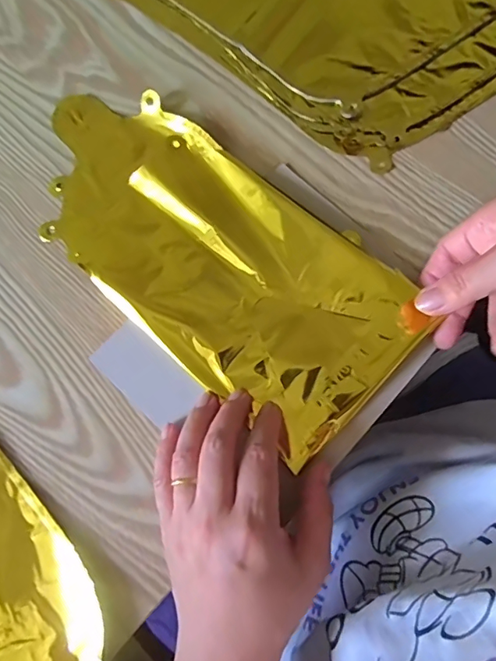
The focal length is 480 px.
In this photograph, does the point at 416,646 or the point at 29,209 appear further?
the point at 29,209

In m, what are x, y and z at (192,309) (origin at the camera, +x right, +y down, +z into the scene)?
(-0.037, -0.014, 0.317)

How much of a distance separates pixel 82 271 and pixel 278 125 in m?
0.177

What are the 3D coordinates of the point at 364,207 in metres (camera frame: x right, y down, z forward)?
(0.082, -0.087, 0.339)

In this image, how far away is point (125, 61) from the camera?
1.215 ft

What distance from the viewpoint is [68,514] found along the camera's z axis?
0.298m

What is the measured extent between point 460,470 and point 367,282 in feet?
0.465

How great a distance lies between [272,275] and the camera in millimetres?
322

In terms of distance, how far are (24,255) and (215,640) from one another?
0.270 m

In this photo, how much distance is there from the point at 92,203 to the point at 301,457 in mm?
228

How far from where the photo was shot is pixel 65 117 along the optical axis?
1.180 feet

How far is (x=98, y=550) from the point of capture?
0.291 metres

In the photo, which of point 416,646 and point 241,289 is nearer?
point 416,646

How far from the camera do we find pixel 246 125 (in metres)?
0.356

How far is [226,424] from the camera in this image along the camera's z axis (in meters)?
0.276

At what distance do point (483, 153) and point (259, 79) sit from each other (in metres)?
0.174

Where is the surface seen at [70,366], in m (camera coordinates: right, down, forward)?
(-0.118, 0.024, 0.320)

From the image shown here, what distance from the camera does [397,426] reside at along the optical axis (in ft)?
1.415

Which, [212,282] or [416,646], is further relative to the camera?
[212,282]

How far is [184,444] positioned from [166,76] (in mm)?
273

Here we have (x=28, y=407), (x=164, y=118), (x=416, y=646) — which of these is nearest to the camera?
(x=416, y=646)

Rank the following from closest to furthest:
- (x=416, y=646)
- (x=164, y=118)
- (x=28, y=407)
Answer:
(x=416, y=646) → (x=28, y=407) → (x=164, y=118)

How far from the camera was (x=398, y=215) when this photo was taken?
0.337 m
